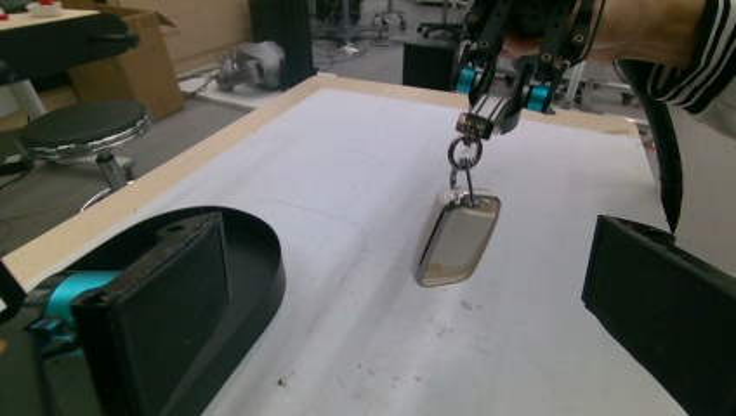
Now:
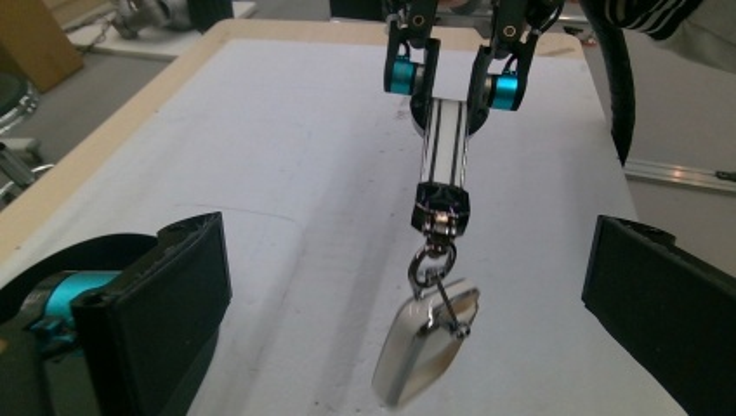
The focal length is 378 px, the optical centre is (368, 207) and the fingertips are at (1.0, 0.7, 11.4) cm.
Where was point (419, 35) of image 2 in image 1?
[482, 55]
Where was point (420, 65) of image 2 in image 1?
[480, 72]
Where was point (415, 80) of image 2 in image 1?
[474, 82]
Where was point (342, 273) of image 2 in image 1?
[395, 270]
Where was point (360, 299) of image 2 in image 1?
[408, 292]
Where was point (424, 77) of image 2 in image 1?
[481, 79]
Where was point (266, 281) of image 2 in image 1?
[328, 266]
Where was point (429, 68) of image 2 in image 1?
[485, 74]
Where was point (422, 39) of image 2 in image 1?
[484, 57]
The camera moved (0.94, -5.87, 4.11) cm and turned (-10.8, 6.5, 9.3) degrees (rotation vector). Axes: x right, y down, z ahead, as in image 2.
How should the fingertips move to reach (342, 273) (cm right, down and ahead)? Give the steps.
Same point in image 1: (395, 270)
Lens distortion: small
Without the rotation = (395, 270) rotated by (10.8, -6.5, -9.3) degrees = (356, 197)
Parallax in y = 197 − 273 = -76 px
Pixels from centre = 197 − 207 = -10 px
Depth = (focal length × move down − pixels from centre × move ahead) / parallax = (378 × (-5.87) − (-10) × 4.11) / (-76) = (-2218.86 − (-41.1)) / (-76) = -2177.76 / (-76) = 28.7 cm
Right of the camera = (x − centre x) × depth / focal length = (342 − 368) × 28.7 / 378 = -2.0 cm
Down from the camera = (y − centre y) × depth / focal length = (273 − 207) × 28.7 / 378 = 5.0 cm
Offset = (right, down, depth) − fingertips = (-2.0, 5.0, 28.7) − (1.0, 0.7, 11.4) = (-3.0, 4.3, 17.3) cm
Would the fingertips close on that exact spot? no
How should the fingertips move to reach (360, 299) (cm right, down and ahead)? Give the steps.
Same point in image 1: (408, 292)
Lens distortion: small
Without the rotation = (408, 292) rotated by (10.8, -6.5, -9.3) degrees = (372, 215)
Parallax in y = 215 − 299 = -84 px
Pixels from centre = 215 − 207 = 8 px
Depth = (focal length × move down − pixels from centre × move ahead) / parallax = (378 × (-5.87) − 8 × 4.11) / (-84) = (-2218.86 − 32.88) / (-84) = -2251.74 / (-84) = 26.8 cm
Right of the camera = (x − centre x) × depth / focal length = (360 − 368) × 26.8 / 378 = -0.6 cm
Down from the camera = (y − centre y) × depth / focal length = (299 − 207) × 26.8 / 378 = 6.5 cm
Offset = (right, down, depth) − fingertips = (-0.6, 6.5, 26.8) − (1.0, 0.7, 11.4) = (-1.6, 5.8, 15.4) cm
Would the fingertips close on that exact spot? no
